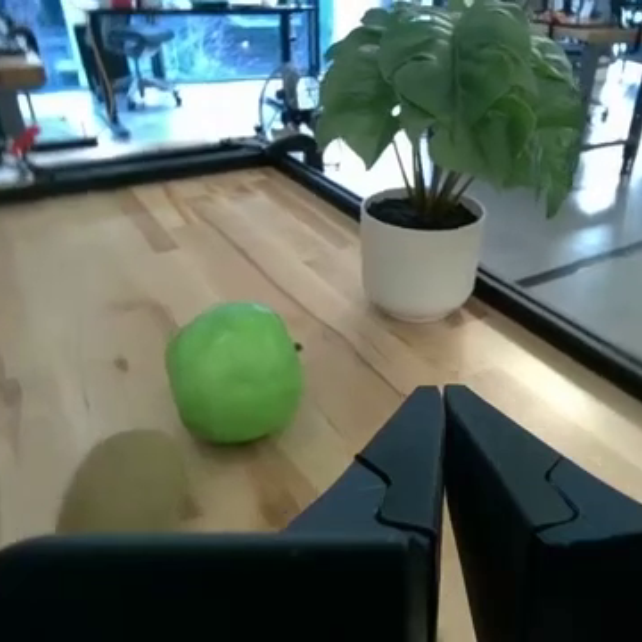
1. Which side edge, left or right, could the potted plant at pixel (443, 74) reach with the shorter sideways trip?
right
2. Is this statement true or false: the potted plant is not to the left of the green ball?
true
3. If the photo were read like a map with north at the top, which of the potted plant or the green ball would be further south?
the green ball
